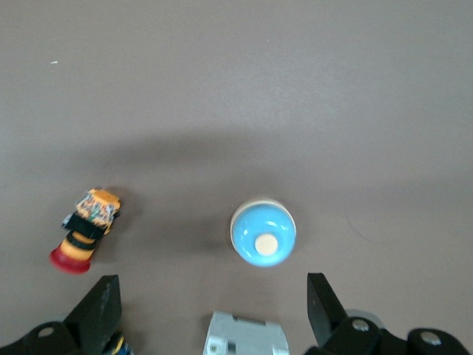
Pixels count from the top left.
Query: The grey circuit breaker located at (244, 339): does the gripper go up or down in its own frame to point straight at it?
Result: Down
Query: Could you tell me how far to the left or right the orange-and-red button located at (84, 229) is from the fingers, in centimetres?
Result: Left: 12.6 centimetres
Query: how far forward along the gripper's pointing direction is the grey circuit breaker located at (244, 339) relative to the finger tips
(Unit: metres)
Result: Approx. 0.121 metres
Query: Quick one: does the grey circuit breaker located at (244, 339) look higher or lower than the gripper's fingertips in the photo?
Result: Lower
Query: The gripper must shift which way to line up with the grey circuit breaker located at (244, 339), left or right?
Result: Right
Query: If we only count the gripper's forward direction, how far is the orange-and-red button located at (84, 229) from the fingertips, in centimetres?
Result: Approx. 12.8 centimetres
